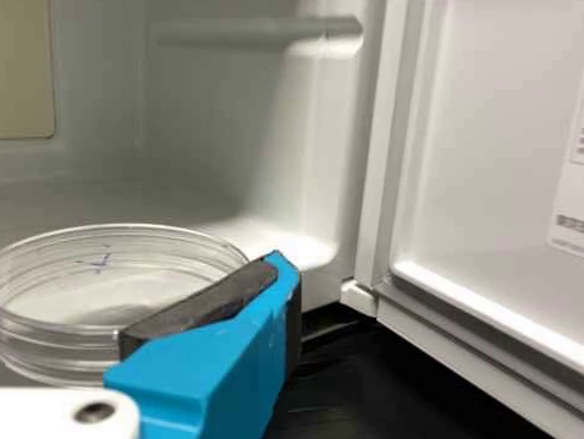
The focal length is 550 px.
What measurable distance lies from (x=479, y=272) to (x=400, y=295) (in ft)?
0.20

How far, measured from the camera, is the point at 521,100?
0.24m

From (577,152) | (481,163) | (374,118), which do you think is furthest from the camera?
(374,118)

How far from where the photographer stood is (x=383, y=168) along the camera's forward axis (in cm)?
32.6

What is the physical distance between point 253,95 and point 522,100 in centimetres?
21.0

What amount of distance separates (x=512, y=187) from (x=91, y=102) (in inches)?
15.62

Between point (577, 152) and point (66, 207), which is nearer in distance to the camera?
point (577, 152)

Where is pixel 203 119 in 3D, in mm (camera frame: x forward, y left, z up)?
(463, 75, 85)

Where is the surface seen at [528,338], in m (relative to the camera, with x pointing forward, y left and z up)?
(0.245, -0.103, -0.052)

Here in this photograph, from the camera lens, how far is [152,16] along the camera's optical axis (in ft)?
1.67

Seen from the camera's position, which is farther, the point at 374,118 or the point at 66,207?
the point at 66,207

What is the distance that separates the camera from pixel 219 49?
435 mm

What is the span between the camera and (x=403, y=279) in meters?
0.32

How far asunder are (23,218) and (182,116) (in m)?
0.16

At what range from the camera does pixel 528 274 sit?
25.1cm

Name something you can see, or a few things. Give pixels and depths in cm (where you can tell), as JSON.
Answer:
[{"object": "petri dish", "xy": [95, 290]}, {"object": "incubator", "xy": [254, 106], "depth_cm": 40.4}]

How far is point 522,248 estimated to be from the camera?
9.97 inches

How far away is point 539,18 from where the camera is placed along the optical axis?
232 mm
